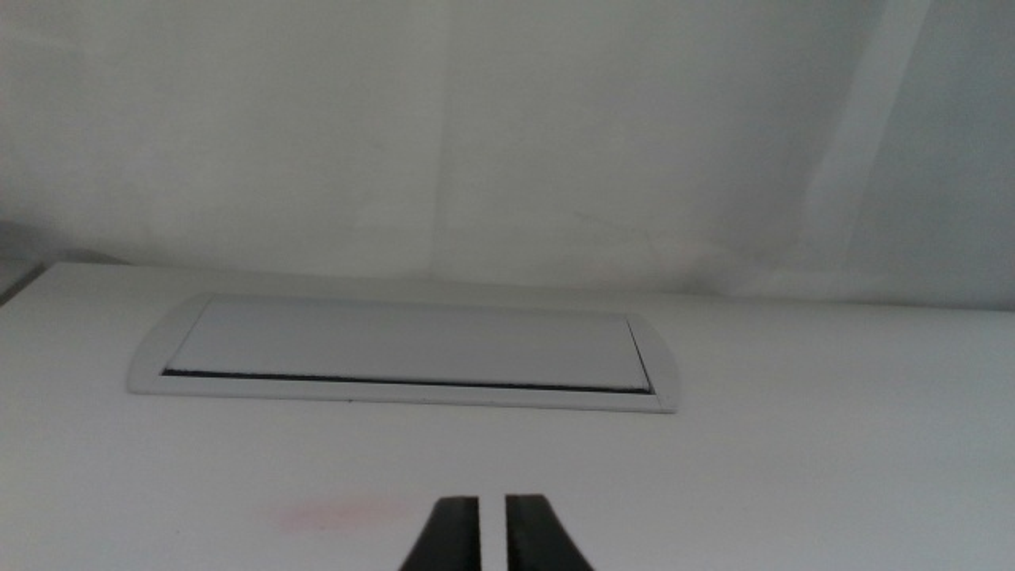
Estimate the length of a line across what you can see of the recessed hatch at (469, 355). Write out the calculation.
Actual size ≈ 34.2 cm
Edges: (145, 341), (671, 365)
Size in pixels = √((671 − 145)² + (365 − 341)²) = 527 px
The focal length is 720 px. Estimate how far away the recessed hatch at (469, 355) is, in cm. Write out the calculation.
Depth = focal length × actual size ÷ size in pixels = 720 × 34.2 ÷ 527 = 46.7 cm
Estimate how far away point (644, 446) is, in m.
0.408
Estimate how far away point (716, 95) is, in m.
0.507
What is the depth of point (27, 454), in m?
0.363
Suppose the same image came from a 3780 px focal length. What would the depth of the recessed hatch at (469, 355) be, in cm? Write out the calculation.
Depth = focal length × actual size ÷ size in pixels = 3780 × 34.2 ÷ 527 = 245.3 cm
